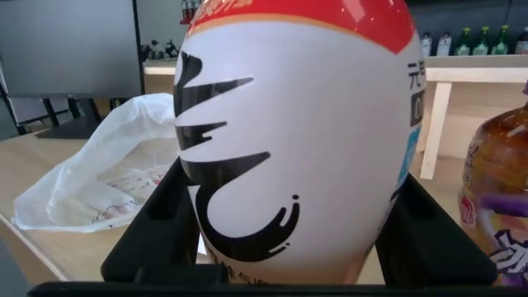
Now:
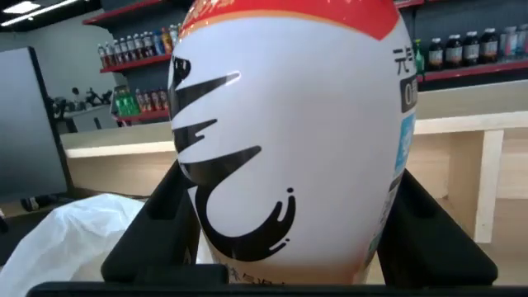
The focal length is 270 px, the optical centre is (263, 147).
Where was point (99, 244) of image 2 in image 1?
[155, 130]
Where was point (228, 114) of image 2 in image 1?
moved
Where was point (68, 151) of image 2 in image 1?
[146, 69]
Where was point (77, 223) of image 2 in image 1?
[144, 111]
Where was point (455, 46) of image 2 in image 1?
out of view
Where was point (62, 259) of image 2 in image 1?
[132, 132]
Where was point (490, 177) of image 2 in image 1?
[436, 124]
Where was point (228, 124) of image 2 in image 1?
moved
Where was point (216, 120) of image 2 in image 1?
moved
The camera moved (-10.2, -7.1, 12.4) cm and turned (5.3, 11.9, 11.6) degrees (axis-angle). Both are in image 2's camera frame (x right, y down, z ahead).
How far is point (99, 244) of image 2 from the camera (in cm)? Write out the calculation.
Match in image 1: (155, 130)
Lens distortion: small
With the camera's turn undone = (155, 130) rotated by (-5.3, -11.9, -11.6) degrees = (84, 185)
Disparity in y = 185 - 244 = -59 px
Pixels from centre = 185 - 147 = 38 px
Depth = (focal length * move down - pixels from centre * move ahead) / disparity = (270 * (-7.1) - 38 * 12.4) / (-59) = (-1917 - 471.2) / (-59) = -2388.2 / (-59) = 40.5 cm
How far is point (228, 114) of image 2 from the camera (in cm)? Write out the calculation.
Match in image 1: it moved, so can't triangulate
Depth by eye ≈ 6.1 cm
